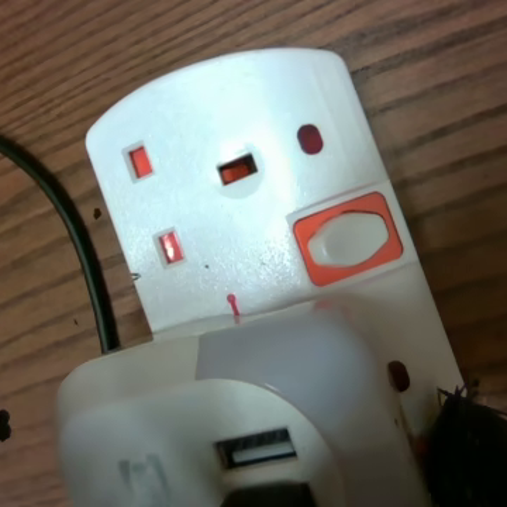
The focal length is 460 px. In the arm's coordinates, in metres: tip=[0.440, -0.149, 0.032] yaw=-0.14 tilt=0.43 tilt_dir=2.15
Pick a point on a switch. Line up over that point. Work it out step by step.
Switch: at (345, 241)
Going straight down, the gripper lands at: (214, 419)
Gap right in the picture ≈ 0.024 m
Gap up in the picture ≈ 0.036 m
Picture right, in the arm's axes = (cos(yaw), sin(yaw)) = (cos(-0.14), sin(-0.14)) = (0.990, -0.140)
Picture up, in the arm's axes = (-sin(yaw), cos(yaw)) = (0.140, 0.990)
Move = gap right × picture right + gap up × picture up = 0.024 × (0.990, -0.140) + 0.036 × (0.140, 0.990) = (0.029, 0.032) m
Target = tip + move = (0.440, -0.149) + (0.029, 0.032) = (0.469, -0.117) m
Distance to move = √(0.029² + 0.032²) = 0.043 m
Lined up to begin with (within 0.02 m)? 0.043 ≥ 0.02, so no
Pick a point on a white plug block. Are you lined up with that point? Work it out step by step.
White plug block: at (234, 409)
Going straight down, the gripper lands at: (214, 419)
Gap right in the picture ≈ 0.009 m
Gap up in the picture ≈ 0.011 m
Picture right, in the arm's axes = (cos(yaw), sin(yaw)) = (cos(-0.14), sin(-0.14)) = (0.990, -0.140)
Picture up, in the arm's axes = (-sin(yaw), cos(yaw)) = (0.140, 0.990)
Move = gap right × picture right + gap up × picture up = 0.009 × (0.990, -0.140) + 0.011 × (0.140, 0.990) = (0.010, 0.010) m
Target = tip + move = (0.440, -0.149) + (0.010, 0.010) = (0.450, -0.139) m
Distance to move = √(0.010² + 0.010²) = 0.014 m
Lined up (within 0.02 m)? 0.014 < 0.02, so yes
